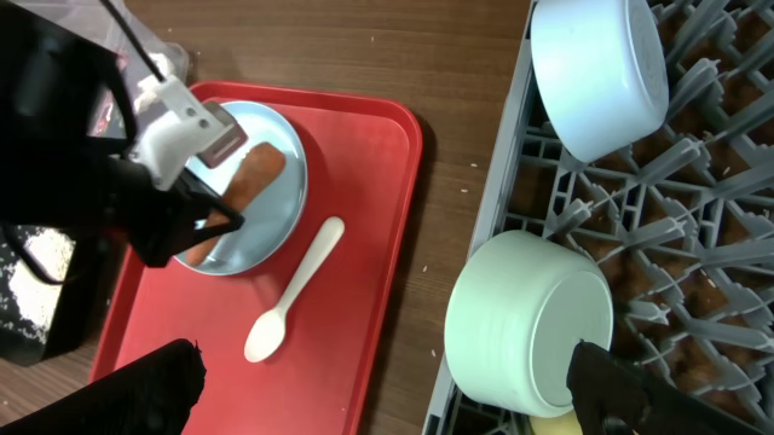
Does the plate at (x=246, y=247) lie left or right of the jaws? left
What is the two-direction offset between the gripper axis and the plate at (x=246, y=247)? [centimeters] 13.9 to the left, 11.9 down
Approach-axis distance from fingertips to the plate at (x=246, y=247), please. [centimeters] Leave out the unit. 27.0
